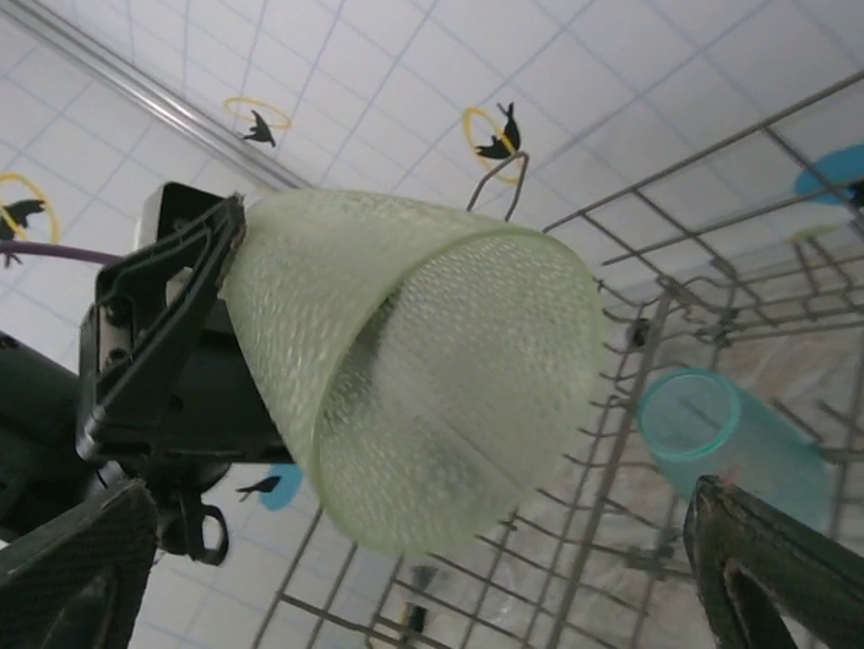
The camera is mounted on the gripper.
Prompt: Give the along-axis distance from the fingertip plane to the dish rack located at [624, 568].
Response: 0.230m.

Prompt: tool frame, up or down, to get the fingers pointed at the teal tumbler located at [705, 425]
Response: Down.

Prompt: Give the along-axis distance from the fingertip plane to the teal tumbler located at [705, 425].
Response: 0.164m.

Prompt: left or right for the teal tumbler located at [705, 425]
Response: Right.

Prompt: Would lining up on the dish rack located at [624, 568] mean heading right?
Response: Yes.

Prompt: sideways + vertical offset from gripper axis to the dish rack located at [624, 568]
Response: Right by 0.163m; down by 0.300m.

